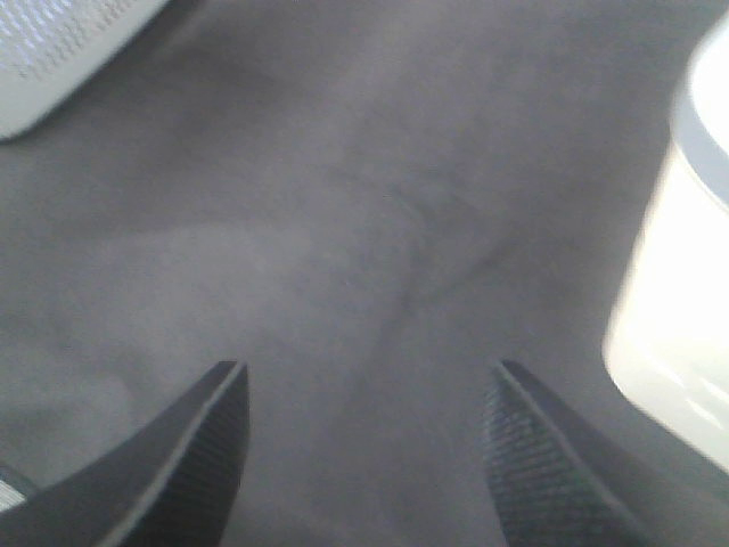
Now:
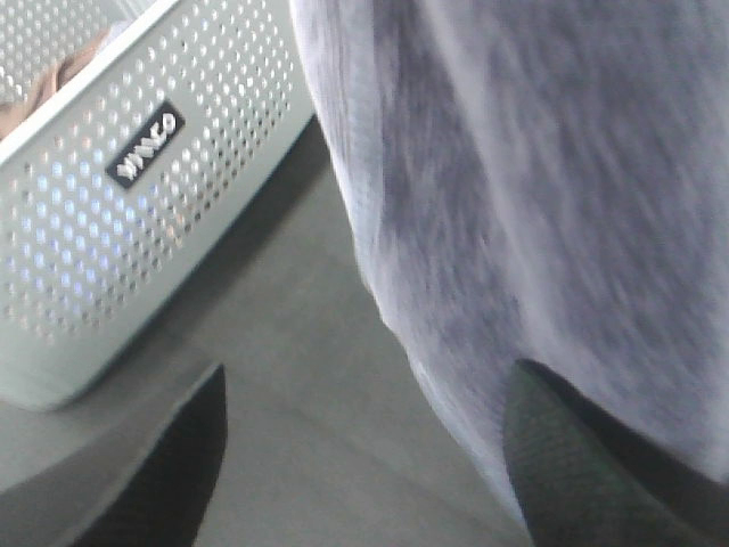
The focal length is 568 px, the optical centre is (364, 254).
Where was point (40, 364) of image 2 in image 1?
out of view
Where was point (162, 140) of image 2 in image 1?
out of view
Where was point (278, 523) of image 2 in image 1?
[165, 167]
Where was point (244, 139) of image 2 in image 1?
out of view
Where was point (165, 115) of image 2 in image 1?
out of view
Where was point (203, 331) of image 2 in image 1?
[100, 86]
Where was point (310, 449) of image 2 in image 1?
[183, 134]
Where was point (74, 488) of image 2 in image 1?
on the gripper
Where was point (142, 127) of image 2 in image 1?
out of view
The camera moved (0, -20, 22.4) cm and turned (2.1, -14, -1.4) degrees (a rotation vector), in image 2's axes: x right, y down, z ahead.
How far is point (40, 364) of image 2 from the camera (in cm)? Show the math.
Same point in image 1: out of view, so can't triangulate
Depth by eye ≈ 34.3 cm
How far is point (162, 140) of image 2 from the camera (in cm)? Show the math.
Same point in image 1: out of view, so can't triangulate
Depth by eye ≈ 35.3 cm
